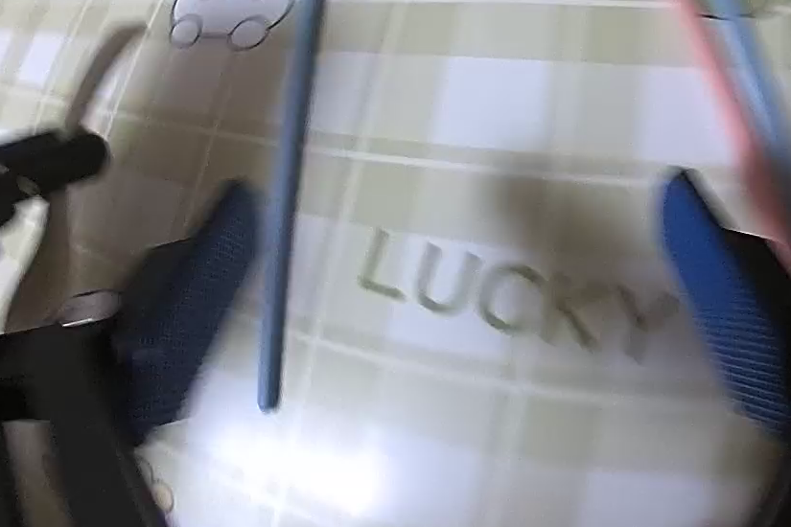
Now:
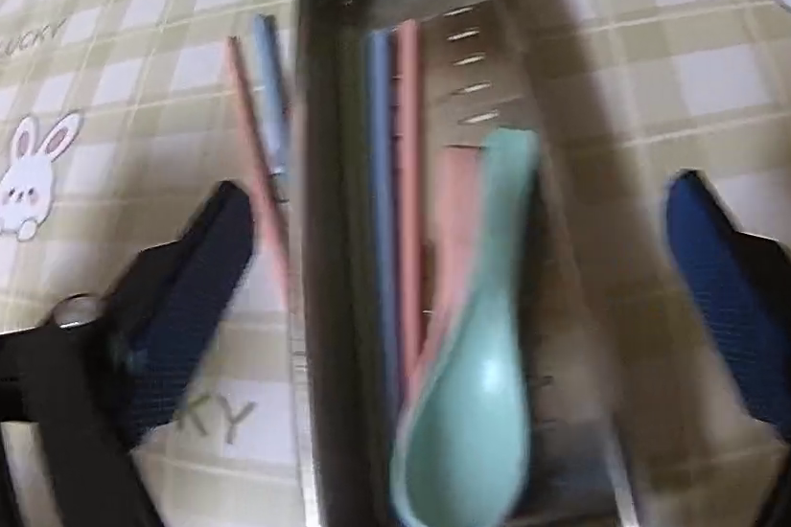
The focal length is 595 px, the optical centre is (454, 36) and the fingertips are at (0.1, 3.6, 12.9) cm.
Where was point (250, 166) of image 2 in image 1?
out of view
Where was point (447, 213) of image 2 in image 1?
out of view
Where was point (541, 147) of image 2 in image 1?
out of view
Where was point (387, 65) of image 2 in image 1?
out of view
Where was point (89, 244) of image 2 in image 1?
[364, 54]
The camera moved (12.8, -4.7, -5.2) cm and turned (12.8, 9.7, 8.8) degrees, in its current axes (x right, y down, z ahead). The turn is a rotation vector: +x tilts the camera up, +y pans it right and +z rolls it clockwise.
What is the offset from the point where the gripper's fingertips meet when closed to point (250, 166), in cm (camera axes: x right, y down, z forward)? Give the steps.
Match in image 1: out of view, so can't triangulate
Estimated depth ≈ 26.1 cm
Right of the camera ≈ -9.5 cm
Down from the camera ≈ 6.1 cm
From the fingertips = (right, down, depth) - fingertips = (-9.5, 6.1, 26.1) - (0.1, 3.6, 12.9) = (-9.6, 2.5, 13.2) cm
If I closed now, would that point be between the fingertips? no
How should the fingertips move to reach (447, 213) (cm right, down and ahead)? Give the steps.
Match in image 1: out of view, so can't triangulate
Estimated depth ≈ 20.5 cm
Right of the camera ≈ -0.2 cm
Down from the camera ≈ 6.3 cm
From the fingertips = (right, down, depth) - fingertips = (-0.2, 6.3, 20.5) - (0.1, 3.6, 12.9) = (-0.3, 2.7, 7.6) cm
If I closed now, would that point be between the fingertips? no
